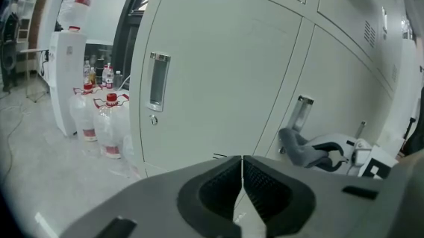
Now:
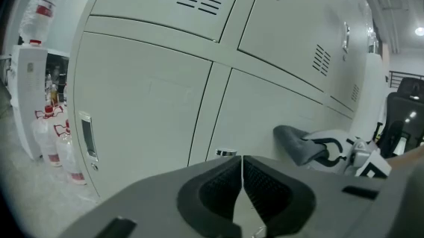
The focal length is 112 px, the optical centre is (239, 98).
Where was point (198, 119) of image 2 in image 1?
[290, 63]
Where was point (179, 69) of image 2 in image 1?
[278, 17]
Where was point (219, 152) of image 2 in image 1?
[301, 100]
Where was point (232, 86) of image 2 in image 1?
[315, 39]
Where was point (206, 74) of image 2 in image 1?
[298, 25]
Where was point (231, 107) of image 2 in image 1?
[315, 57]
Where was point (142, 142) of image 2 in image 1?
[232, 82]
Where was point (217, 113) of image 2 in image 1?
[305, 59]
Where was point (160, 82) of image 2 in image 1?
[261, 25]
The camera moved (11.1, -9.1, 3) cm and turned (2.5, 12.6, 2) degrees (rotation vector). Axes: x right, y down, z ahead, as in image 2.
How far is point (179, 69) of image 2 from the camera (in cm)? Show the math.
Match in image 1: (278, 17)
Lens distortion: too large to triangulate
Estimated depth ≈ 15.0 cm
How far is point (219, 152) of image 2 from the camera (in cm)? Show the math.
Match in image 1: (301, 100)
Lens distortion: too large to triangulate
Estimated depth ≈ 19.6 cm
